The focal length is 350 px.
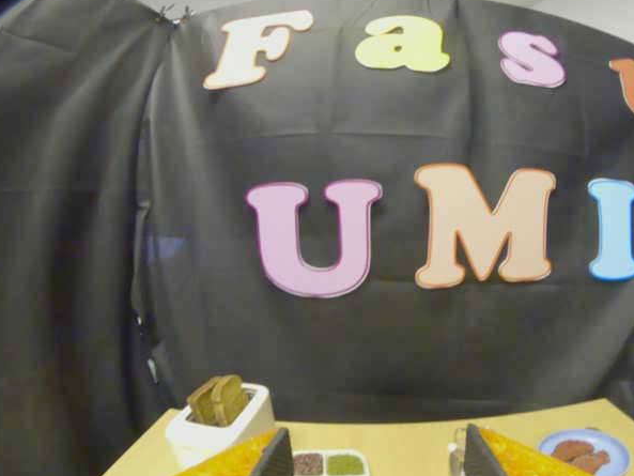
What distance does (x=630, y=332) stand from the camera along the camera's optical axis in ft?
2.020

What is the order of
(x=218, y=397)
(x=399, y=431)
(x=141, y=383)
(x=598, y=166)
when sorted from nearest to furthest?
1. (x=218, y=397)
2. (x=399, y=431)
3. (x=598, y=166)
4. (x=141, y=383)

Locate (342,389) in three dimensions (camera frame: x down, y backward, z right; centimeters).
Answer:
(40.8, -75.5, 5.0)

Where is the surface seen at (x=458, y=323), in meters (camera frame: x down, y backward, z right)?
(0.217, -0.719, 0.315)

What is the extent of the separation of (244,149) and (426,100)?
432 mm

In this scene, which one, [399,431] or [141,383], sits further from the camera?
[141,383]

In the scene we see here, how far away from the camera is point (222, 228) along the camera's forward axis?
2.613ft

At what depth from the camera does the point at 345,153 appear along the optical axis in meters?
0.756

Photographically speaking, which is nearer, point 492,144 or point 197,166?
point 492,144

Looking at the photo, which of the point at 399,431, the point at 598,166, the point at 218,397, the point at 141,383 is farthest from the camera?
the point at 141,383

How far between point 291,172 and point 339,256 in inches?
9.42

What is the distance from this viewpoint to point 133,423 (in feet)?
2.385

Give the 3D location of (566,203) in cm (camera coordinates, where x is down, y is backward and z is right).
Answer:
(-12.2, -68.4, 58.0)

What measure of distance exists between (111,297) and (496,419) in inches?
38.19

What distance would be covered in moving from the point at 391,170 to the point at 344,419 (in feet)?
2.255

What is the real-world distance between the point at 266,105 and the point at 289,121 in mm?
82

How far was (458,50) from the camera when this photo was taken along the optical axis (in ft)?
2.354

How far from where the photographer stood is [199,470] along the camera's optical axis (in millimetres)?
93

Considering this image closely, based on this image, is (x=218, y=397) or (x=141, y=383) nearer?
(x=218, y=397)

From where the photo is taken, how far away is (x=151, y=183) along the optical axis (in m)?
0.832

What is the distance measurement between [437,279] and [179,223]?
2.050ft

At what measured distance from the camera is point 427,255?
0.729m

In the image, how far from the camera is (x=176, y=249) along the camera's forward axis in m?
0.813
